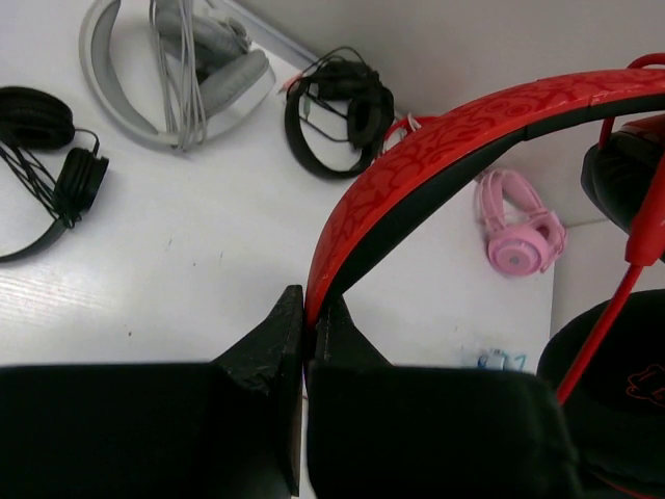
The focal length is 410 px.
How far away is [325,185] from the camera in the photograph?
2.025ft

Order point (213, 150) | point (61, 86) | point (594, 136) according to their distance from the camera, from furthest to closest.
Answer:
point (594, 136) > point (213, 150) > point (61, 86)

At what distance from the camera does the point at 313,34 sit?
2.009 feet

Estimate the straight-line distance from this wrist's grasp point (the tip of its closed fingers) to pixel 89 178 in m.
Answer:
0.347

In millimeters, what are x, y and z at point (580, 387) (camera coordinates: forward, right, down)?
(161, 99, 54)

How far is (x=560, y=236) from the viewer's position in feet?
2.515

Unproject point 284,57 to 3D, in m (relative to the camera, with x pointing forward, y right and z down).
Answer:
(0.613, -0.073, -0.295)

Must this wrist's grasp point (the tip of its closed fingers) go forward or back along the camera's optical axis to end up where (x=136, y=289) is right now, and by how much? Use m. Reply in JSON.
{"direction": "forward", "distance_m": 0.311}

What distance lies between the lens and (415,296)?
683 millimetres

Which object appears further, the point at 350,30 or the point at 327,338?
the point at 350,30

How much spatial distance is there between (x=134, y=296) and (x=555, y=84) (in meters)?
0.464

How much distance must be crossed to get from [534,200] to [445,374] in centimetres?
89.5

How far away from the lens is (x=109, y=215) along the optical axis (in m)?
0.455

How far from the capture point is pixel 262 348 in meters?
0.090

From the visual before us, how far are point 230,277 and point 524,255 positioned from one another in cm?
52.5

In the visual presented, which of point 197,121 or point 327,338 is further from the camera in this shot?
point 197,121

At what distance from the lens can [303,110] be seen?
61.1 centimetres

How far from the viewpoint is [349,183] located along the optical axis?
642mm

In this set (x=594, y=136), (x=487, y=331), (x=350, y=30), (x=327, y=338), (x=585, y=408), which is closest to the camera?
(x=327, y=338)

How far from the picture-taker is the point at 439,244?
73.0 cm

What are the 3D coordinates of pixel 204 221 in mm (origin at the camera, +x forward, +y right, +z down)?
(512, -161, -39)

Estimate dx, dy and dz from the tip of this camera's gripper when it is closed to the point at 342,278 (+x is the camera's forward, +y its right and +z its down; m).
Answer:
(-0.039, 0.009, -0.010)

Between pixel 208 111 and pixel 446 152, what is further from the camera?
pixel 208 111

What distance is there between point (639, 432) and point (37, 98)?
0.497 m

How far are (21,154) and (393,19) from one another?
0.476m

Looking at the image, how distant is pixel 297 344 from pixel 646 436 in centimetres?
13.5

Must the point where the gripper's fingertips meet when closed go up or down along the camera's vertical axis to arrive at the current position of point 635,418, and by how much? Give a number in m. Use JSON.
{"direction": "down", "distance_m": 0.043}
